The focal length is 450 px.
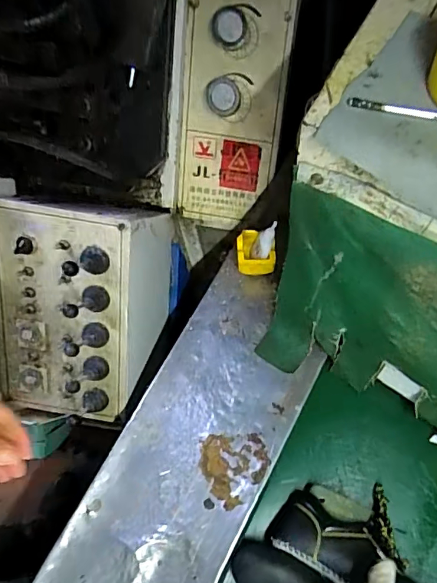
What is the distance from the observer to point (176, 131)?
89.8 centimetres

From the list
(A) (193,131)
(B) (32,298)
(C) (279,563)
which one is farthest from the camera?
(A) (193,131)

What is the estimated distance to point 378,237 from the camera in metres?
0.502

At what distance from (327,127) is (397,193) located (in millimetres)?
93

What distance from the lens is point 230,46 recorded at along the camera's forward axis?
0.837 m

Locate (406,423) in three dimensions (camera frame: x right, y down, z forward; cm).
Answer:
(30.1, 21.2, 67.5)

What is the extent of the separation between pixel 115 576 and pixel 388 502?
0.410 m

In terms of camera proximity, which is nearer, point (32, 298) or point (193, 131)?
point (32, 298)

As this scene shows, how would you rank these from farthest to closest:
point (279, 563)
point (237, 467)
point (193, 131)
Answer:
point (193, 131), point (237, 467), point (279, 563)

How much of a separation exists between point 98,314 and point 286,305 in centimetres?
30.0

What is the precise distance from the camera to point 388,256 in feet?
1.672

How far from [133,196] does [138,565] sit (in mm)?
639

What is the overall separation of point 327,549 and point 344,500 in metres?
0.081

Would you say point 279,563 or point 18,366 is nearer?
point 279,563

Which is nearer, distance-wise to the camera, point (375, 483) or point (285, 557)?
point (285, 557)

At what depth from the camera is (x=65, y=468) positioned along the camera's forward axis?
133.2cm

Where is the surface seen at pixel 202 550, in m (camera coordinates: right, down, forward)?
(-0.023, 0.358, 0.583)

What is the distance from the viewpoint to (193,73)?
88.9 cm

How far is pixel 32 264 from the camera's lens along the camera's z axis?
760 mm

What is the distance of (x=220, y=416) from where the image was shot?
2.214 ft

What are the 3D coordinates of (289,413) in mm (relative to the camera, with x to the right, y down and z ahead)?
(107, 185, 657)

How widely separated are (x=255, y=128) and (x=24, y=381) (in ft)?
1.970

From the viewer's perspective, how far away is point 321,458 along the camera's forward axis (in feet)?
2.187
